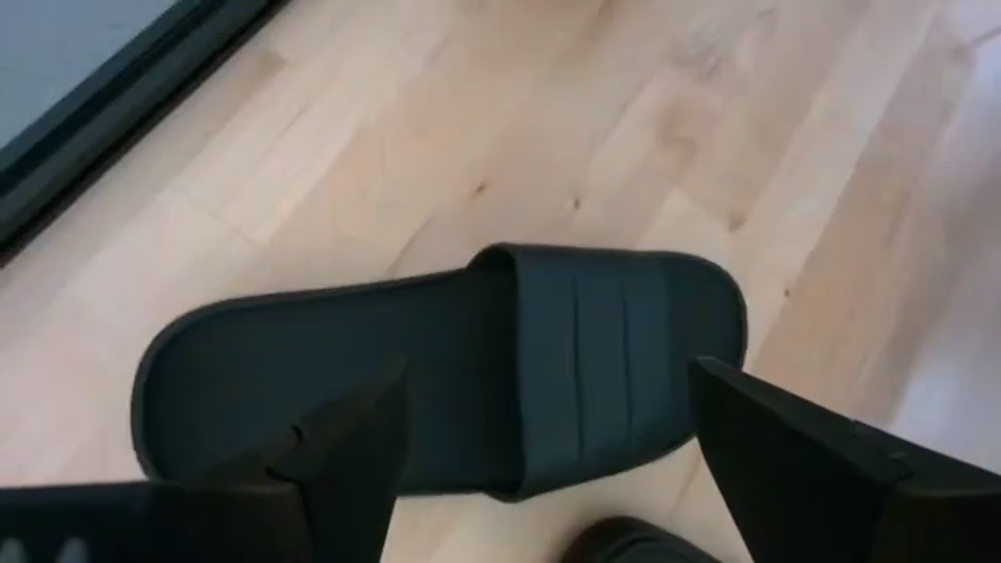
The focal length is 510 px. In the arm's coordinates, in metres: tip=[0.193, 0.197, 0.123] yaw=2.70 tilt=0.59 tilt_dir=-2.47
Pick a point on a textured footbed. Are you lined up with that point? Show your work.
Textured footbed: at (266, 354)
Going straight down, the gripper lands at: (461, 375)
Gap right in the image ≈ -0.071 m
Gap up in the image ≈ 0.008 m
Image right, in the arm's axes = (cos(yaw), sin(yaw)) = (cos(2.70), sin(2.70)) = (-0.904, 0.427)
Image up, in the arm's axes = (-sin(yaw), cos(yaw)) = (-0.427, -0.904)
Move = gap right × image right + gap up × image up = -0.071 × (-0.904, 0.427) + 0.008 × (-0.427, -0.904) = (0.061, -0.038) m
New position = tip + move = (0.193, 0.197) + (0.061, -0.038) = (0.254, 0.159) m
Distance to move = √(0.061² + (-0.038)²) = 0.072 m
Lined up (within 0.02 m)? 0.072 ≥ 0.02, so no
